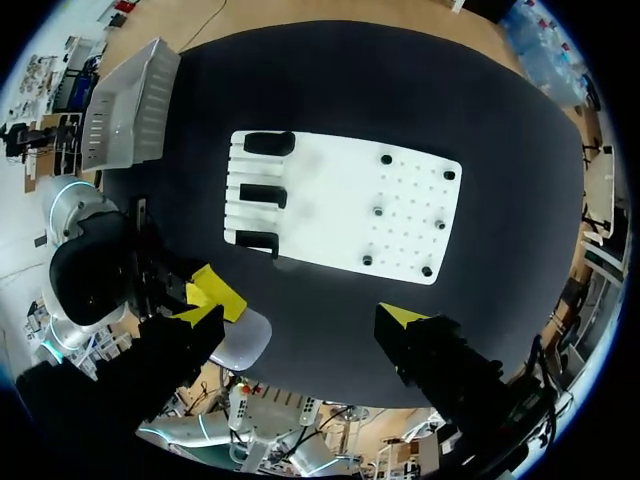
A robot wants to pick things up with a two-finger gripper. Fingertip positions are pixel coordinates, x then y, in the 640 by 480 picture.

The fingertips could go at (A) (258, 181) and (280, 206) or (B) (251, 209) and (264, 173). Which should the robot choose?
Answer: B

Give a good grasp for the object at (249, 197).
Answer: [[267, 210], [270, 176]]

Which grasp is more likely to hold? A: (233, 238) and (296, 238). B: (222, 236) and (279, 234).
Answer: A

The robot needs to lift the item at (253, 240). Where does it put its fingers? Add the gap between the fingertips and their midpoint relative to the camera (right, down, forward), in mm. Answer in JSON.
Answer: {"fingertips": [[262, 253], [264, 223]], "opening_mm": 41, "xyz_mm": [-56, 7, 266]}

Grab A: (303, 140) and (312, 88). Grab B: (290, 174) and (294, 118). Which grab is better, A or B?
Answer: B

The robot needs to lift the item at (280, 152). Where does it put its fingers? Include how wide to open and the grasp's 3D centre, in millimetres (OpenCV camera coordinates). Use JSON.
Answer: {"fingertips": [[272, 165], [275, 126]], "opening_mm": 50, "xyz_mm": [-40, -105, 236]}

